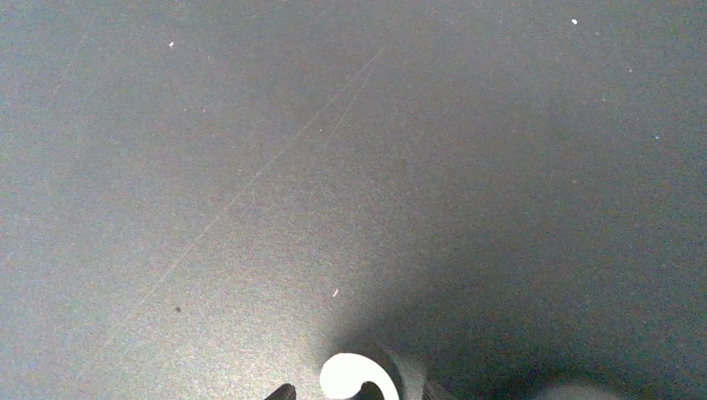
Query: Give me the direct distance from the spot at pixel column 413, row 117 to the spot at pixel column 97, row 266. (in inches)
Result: ~5.7 inches.
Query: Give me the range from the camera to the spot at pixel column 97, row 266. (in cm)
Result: ~15.4 centimetres.
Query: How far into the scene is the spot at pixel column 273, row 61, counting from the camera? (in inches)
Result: ~5.6 inches.
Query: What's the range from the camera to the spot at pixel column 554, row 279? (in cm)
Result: ~10.5 centimetres.
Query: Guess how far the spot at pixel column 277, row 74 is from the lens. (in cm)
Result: ~14.2 centimetres.
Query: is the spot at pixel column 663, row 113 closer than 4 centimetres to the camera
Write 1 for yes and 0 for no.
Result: 0
